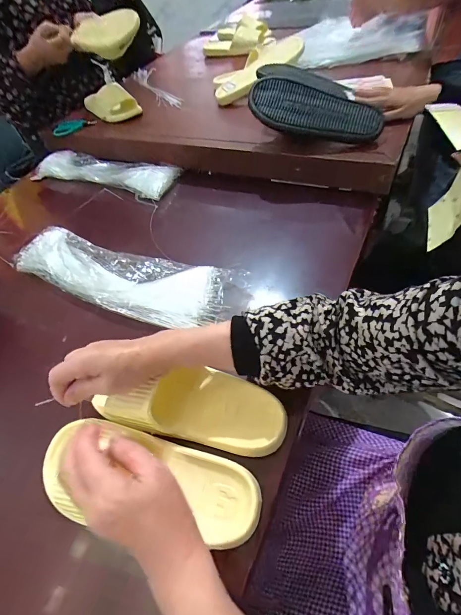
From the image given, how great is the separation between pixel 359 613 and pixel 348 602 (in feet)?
0.096

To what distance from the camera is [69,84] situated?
1.034 metres

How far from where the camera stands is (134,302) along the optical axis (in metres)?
0.540

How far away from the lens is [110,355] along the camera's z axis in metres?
0.340

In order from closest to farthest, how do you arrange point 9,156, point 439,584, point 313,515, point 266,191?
point 439,584 < point 313,515 < point 266,191 < point 9,156

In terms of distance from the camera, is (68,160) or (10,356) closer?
(10,356)

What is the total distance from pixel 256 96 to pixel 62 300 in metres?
0.567

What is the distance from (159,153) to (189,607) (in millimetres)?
931

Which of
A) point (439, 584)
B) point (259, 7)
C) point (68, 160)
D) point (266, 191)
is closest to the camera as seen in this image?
point (439, 584)

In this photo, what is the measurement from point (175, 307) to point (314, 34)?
40.54 inches

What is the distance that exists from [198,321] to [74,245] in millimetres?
337

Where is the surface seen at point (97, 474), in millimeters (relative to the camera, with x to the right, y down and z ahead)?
(-104, 130, 245)

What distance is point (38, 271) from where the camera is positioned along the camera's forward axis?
2.064 feet

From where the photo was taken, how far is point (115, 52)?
794mm

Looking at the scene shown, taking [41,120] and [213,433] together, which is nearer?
[213,433]

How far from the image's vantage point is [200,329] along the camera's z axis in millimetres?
368

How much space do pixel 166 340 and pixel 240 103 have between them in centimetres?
75.3

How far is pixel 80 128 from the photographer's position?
904mm

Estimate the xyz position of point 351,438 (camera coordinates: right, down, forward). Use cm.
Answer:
(21.8, 23.7, 56.8)

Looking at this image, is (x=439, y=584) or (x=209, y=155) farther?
(x=209, y=155)

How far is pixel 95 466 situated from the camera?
0.824 ft

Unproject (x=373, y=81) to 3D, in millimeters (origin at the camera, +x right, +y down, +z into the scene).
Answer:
(370, -585, 814)

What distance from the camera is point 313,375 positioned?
0.371 metres
